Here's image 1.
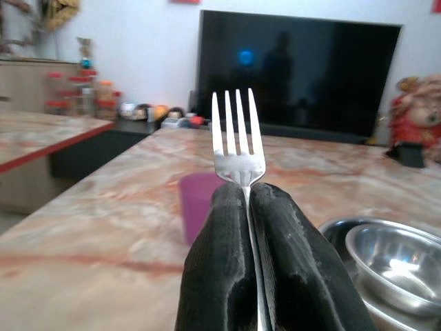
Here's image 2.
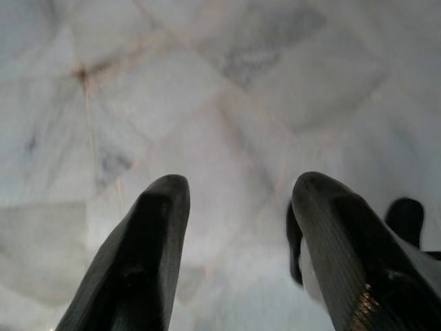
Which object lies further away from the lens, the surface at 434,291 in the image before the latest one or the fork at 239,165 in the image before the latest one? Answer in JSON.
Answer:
{"answer": "surface at 434,291 in the image before the latest one"}
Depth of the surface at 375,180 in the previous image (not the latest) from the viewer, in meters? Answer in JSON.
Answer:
{"answer_m": 0.620}
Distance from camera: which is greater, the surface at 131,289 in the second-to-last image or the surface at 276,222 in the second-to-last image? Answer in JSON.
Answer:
{"answer": "surface at 131,289 in the second-to-last image"}
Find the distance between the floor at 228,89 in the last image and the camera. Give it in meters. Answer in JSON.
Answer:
{"answer_m": 0.660}
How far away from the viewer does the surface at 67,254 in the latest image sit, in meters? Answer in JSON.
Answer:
{"answer_m": 0.685}
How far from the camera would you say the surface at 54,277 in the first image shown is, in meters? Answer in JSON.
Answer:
{"answer_m": 0.282}
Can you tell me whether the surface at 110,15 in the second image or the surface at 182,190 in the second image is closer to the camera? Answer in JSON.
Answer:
{"answer": "surface at 182,190 in the second image"}
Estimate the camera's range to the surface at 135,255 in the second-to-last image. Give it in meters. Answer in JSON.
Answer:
{"answer_m": 0.324}
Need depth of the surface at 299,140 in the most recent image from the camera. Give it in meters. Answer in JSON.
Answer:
{"answer_m": 0.636}
